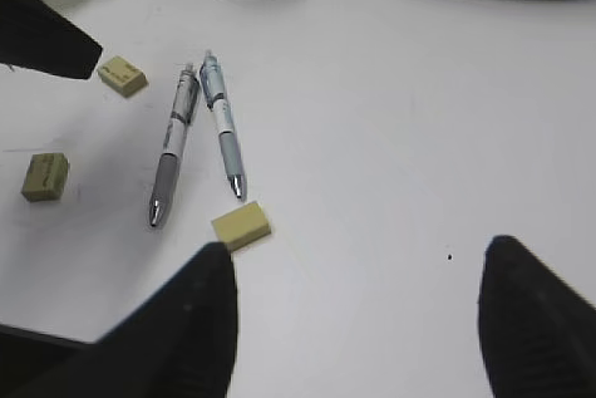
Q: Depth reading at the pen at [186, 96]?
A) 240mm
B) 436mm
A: B
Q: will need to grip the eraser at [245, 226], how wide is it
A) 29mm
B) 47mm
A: A
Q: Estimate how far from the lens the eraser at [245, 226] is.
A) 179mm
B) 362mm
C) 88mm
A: B
